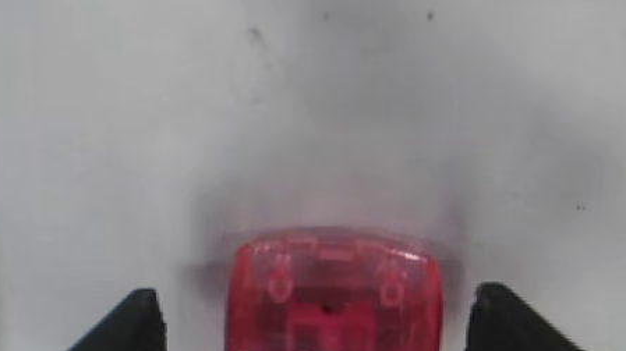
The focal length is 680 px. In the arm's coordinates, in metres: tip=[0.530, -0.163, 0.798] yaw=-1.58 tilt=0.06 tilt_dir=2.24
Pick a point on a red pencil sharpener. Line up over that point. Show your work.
Red pencil sharpener: at (335, 344)
Going straight down, the gripper lands at: (311, 306)
Offset right in the picture ≈ 0.005 m
Offset up in the picture ≈ -0.002 m
Picture right, in the arm's axes = (cos(yaw), sin(yaw)) = (cos(-1.58), sin(-1.58)) = (-0.009, -1.000)
Picture up, in the arm's axes = (-sin(yaw), cos(yaw)) = (1.000, -0.009)
Move = offset right × picture right + offset up × picture up = 0.005 × (-0.009, -1.000) + (-0.002) × (1.000, -0.009) = (-0.002, -0.005) m
New position = tip + move = (0.530, -0.163) + (-0.002, -0.005) = (0.528, -0.168) m
Distance to move = √((-0.002)² + (-0.005)²) = 0.005 m
Lined up before moving (within 0.02 m)? 0.005 < 0.02, so yes
